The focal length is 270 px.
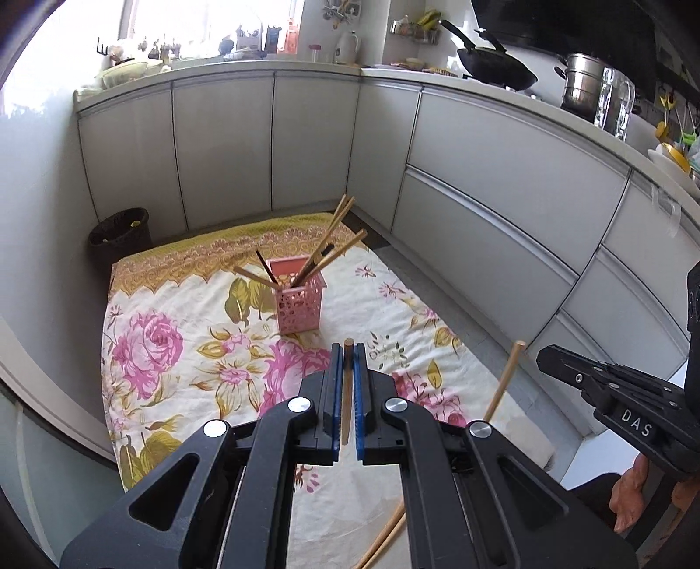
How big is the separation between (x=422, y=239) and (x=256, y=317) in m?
0.75

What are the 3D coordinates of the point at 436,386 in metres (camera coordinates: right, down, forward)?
(0.134, 0.155, 0.383)

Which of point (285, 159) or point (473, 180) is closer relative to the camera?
point (473, 180)

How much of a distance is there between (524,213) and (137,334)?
0.94m

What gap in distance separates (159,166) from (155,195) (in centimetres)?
12.6

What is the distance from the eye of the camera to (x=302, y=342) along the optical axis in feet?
1.39

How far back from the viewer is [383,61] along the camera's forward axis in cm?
112.4

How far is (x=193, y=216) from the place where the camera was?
3.244 ft

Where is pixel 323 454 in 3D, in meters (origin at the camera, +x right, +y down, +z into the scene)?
(-0.007, 0.046, 0.063)

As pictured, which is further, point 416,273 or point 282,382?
point 416,273

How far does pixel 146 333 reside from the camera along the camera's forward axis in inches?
14.38

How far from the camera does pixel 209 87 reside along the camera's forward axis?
0.68 meters

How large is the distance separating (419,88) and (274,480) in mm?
1059

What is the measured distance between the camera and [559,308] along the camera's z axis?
589mm

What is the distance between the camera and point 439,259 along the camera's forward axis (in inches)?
38.10

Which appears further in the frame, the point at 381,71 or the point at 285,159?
the point at 285,159

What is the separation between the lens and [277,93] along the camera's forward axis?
0.84 m

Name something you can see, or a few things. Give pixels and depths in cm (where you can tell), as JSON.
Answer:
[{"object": "wooden chopstick", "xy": [347, 394]}, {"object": "flowered cloth", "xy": [174, 315], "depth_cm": 40.8}, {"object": "pink lattice holder", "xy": [300, 308], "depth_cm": 40.2}, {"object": "black bin", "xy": [120, 231]}]
